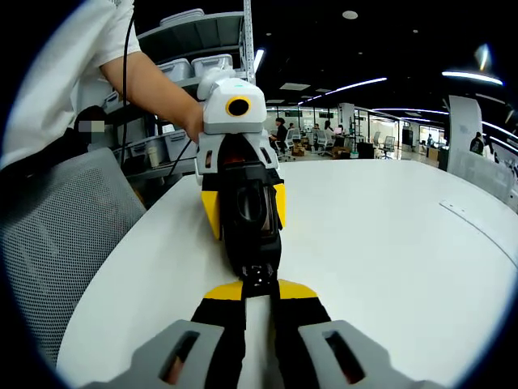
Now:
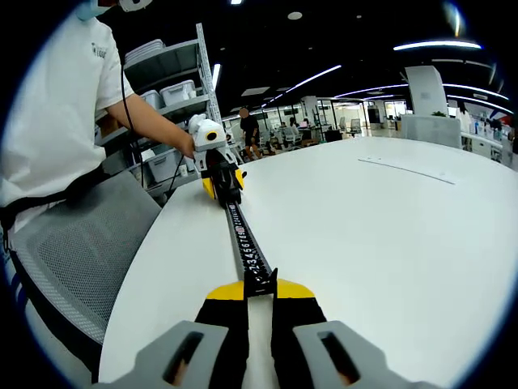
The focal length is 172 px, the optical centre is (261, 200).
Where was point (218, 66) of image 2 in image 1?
[261, 51]
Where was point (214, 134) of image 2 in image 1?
[243, 104]
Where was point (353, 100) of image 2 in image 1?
[390, 116]
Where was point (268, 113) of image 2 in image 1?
[303, 111]
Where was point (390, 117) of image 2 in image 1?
[423, 142]
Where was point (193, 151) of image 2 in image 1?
[199, 131]
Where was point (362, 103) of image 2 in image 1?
[398, 121]
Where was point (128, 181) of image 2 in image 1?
[102, 161]
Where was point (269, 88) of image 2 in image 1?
[309, 87]
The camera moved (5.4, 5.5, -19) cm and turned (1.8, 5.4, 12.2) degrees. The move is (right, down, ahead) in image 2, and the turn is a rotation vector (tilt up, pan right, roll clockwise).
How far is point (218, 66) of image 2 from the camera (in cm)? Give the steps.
Same point in image 1: (261, 51)
Lens distortion: too large to triangulate
Depth by eye ≈ 259.3 cm
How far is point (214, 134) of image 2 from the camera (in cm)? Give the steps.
Same point in image 1: (243, 104)
Lens distortion: too large to triangulate
Depth by eye ≈ 35.2 cm
